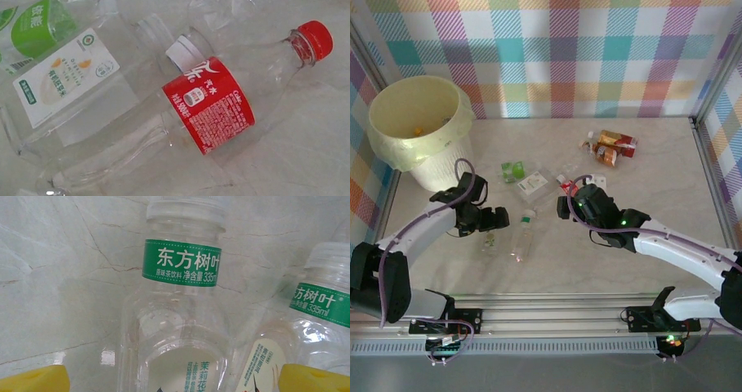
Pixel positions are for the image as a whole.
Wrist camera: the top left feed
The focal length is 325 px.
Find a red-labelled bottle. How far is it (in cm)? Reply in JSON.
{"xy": [209, 103], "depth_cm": 22.1}
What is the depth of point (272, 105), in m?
0.257
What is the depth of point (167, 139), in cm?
23.6
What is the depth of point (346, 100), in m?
0.256
